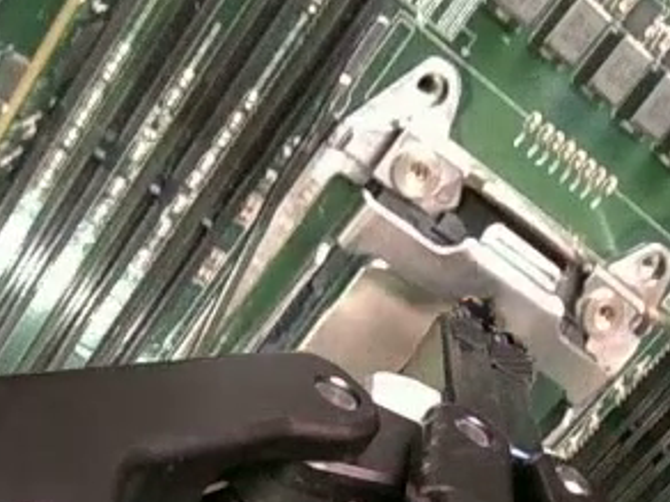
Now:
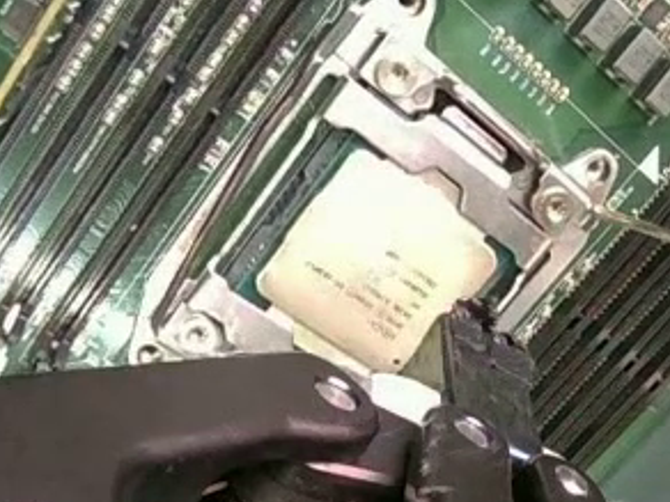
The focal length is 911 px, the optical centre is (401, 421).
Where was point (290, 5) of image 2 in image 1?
[291, 99]
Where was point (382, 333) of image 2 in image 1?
hidden
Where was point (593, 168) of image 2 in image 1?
[646, 264]
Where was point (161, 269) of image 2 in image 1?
hidden
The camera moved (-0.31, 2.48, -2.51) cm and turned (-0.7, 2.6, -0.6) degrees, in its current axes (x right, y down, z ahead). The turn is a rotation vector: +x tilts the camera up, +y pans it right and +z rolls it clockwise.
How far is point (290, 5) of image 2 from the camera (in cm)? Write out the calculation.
In image 1: (291, 99)
Lens distortion: small
Without the rotation = (291, 99) rotated by (0.7, -2.6, 0.6) degrees = (252, 83)
Parallax in y = 83 - 5 = 78 px
Pixels from centre = 83 - 421 = -338 px
Depth = (focal length × move down - pixels from centre × move ahead) / parallax = (911 × 2.48 - (-338) × (-2.51)) / 78 = (2259.28 - 848.38) / 78 = 1410.9 / 78 = 18.1 cm
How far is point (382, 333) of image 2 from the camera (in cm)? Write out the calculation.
In image 1: hidden, so can't triangulate
Depth ≈ 20.6 cm
